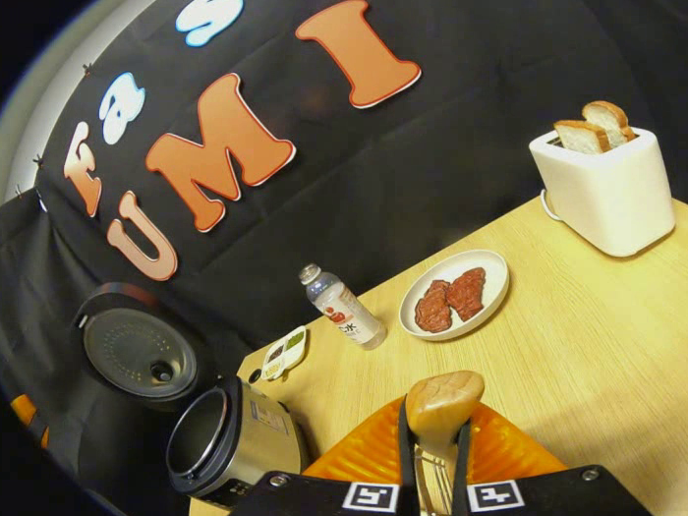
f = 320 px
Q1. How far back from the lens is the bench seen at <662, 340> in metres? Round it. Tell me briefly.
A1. The z-distance from the camera to the bench seen at <662, 340> is 0.16 meters.

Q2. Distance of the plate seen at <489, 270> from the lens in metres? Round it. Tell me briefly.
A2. The depth of the plate seen at <489, 270> is 0.44 meters.

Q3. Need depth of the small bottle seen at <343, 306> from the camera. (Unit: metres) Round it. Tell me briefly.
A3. From the lens, the small bottle seen at <343, 306> is about 0.49 meters away.

